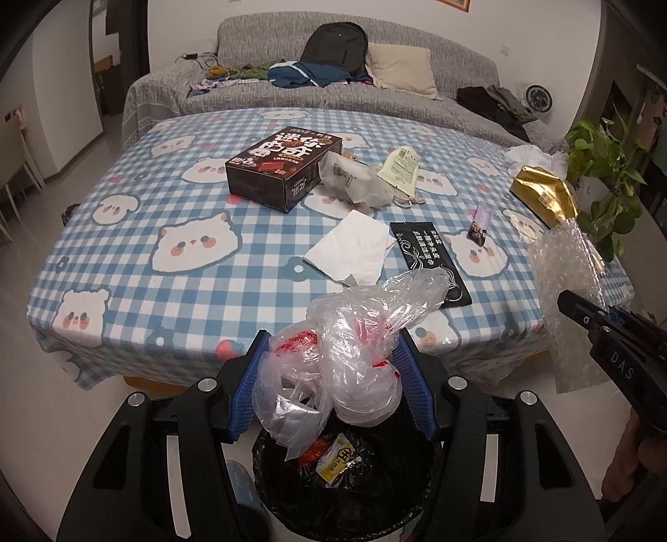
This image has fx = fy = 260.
From the camera's point of view, which is nearer: point (463, 288) or point (132, 134)? -> point (463, 288)
Need depth of the black bag at (345, 479) from the camera. -> about 45.4 centimetres
I'm wondering how far the crumpled grey bag at (354, 183) is from the small purple wrapper at (479, 222). -> about 18.6 centimetres
What is the distance between the camera and the white tissue at (354, 247)? -> about 25.8 centimetres
Please determine how far apart the black sachet at (429, 259) and the white tissue at (354, 247) are. -> about 8.5 centimetres
Out of the dark snack box at (283, 166) and the small purple wrapper at (479, 222), which is closer in? -> the dark snack box
I'm trying to figure out how much farther back the checked tablecloth at (124, 259) is than point (376, 331). Any idea? -> about 11.9 centimetres
Depth to the crumpled grey bag at (354, 183), please. -> about 28.2 centimetres
